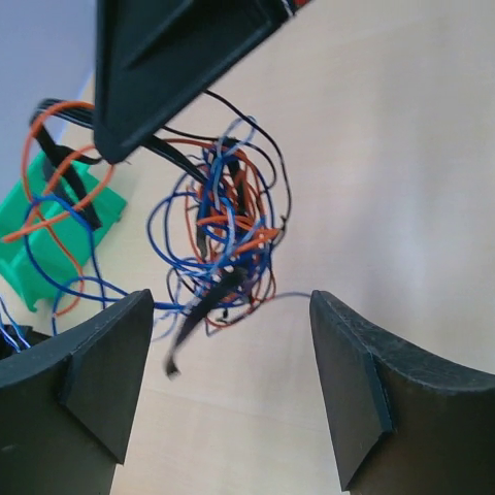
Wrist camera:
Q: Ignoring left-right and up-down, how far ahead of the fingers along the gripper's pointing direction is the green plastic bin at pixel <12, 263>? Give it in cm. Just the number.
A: 18.3
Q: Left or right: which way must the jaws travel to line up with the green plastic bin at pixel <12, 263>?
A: left
